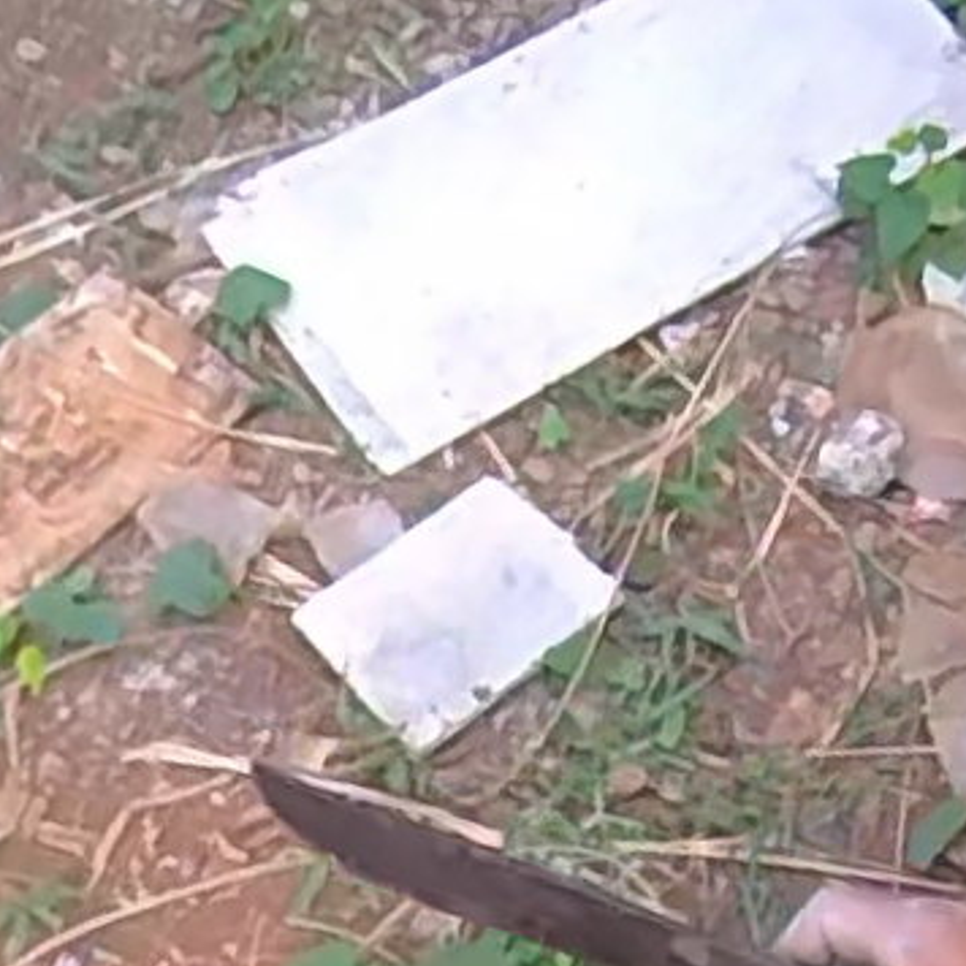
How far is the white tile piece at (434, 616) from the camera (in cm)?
101.5
